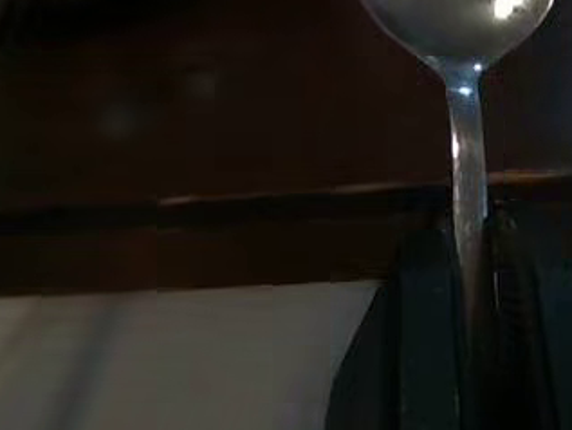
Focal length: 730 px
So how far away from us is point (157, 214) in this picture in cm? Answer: 27.6 cm
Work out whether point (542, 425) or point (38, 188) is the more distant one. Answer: point (38, 188)
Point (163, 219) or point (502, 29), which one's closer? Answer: point (502, 29)
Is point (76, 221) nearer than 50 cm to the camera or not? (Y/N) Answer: Y
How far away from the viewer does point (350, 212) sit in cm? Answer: 25.9 cm
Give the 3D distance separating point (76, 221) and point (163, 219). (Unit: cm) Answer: 3.4 cm
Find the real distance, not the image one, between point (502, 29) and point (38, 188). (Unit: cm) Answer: 21.6 cm
